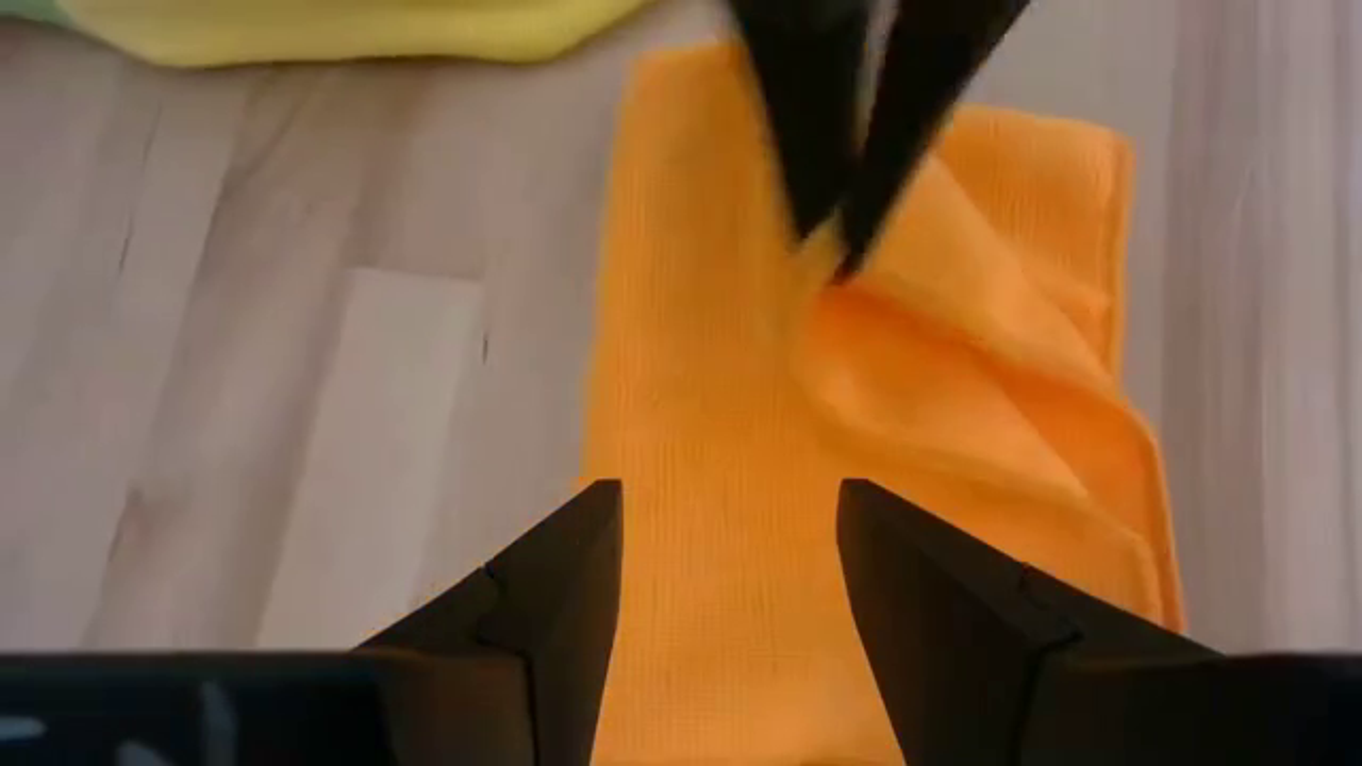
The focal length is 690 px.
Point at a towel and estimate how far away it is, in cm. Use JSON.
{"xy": [703, 384], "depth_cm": 18.5}
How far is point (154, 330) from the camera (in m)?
0.21
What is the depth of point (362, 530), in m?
0.20
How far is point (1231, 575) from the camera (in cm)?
18.4
